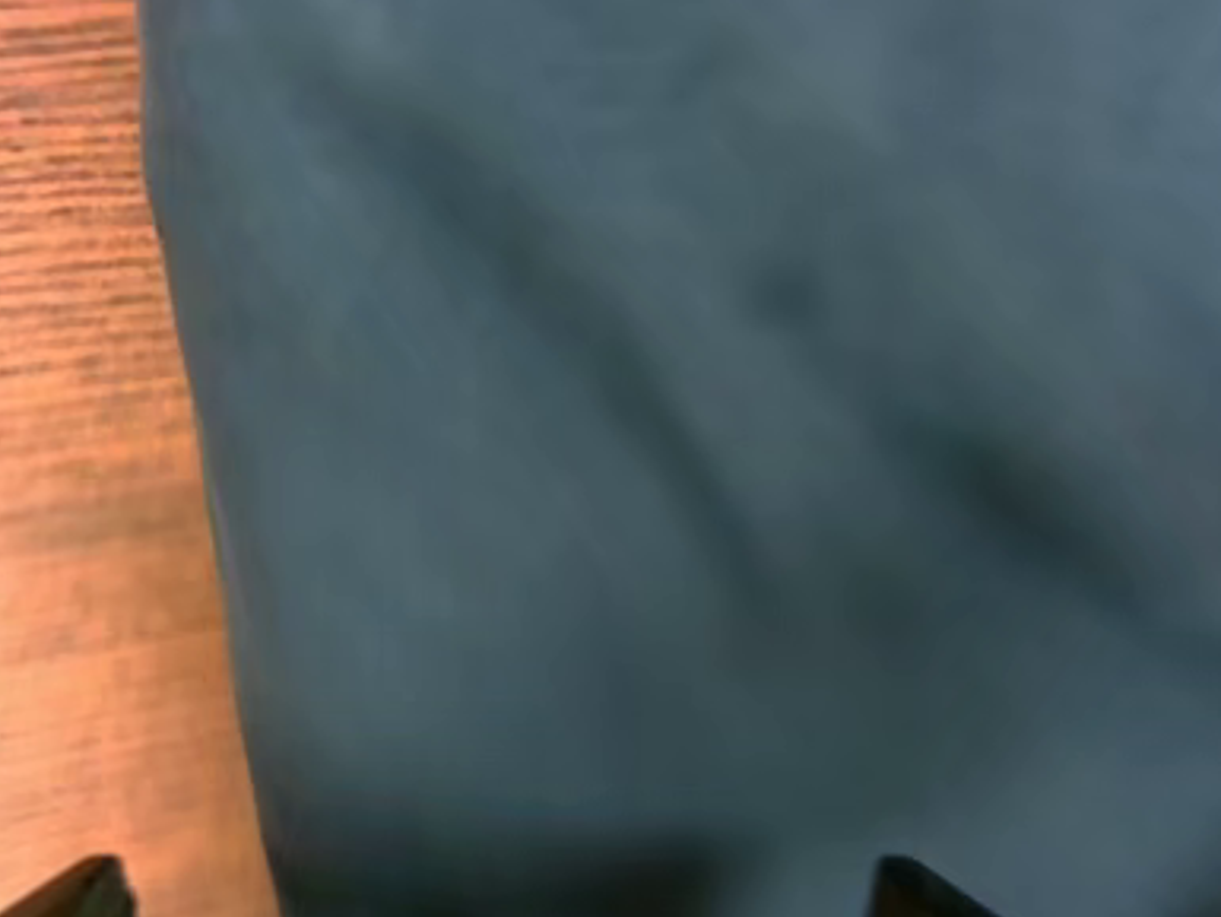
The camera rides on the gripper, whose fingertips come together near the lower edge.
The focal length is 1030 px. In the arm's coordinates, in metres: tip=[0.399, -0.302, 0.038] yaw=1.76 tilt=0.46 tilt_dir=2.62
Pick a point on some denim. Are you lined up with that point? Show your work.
Denim: pixel (848, 347)
Where the gripper would land: (404, 767)
Offset right in the picture ≈ 0.065 m
Offset up in the picture ≈ 0.057 m
Picture right, in the arm's axes = (cos(yaw), sin(yaw)) = (cos(1.76), sin(1.76)) = (-0.188, 0.982)
Picture up, in the arm's axes = (-sin(yaw), cos(yaw)) = (-0.982, -0.188)
Move = offset right × picture right + offset up × picture up = 0.065 × (-0.188, 0.982) + 0.057 × (-0.982, -0.188) = (-0.068, 0.053) m
New position = tip + move = (0.399, -0.302) + (-0.068, 0.053) = (0.331, -0.249) m
Distance to move = √((-0.068)² + 0.053²) = 0.086 m
Lined up (within 0.02 m)? 0.086 ≥ 0.02, so no
